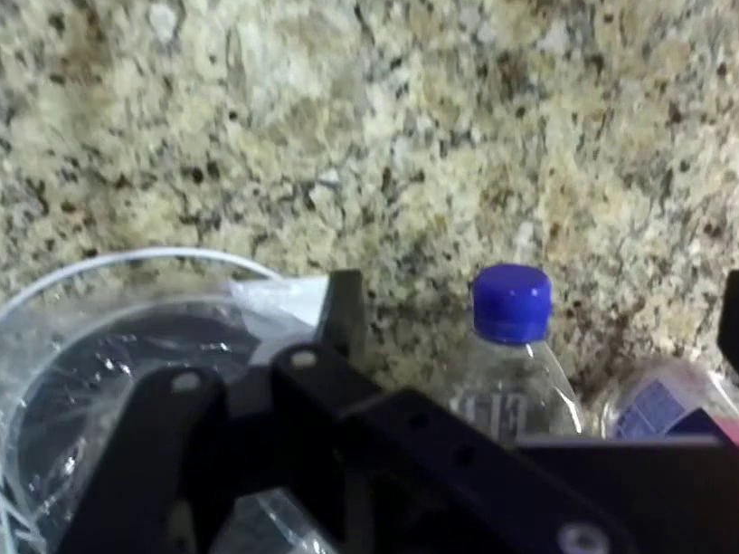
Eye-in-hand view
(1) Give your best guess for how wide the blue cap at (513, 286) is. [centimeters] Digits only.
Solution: 2.9
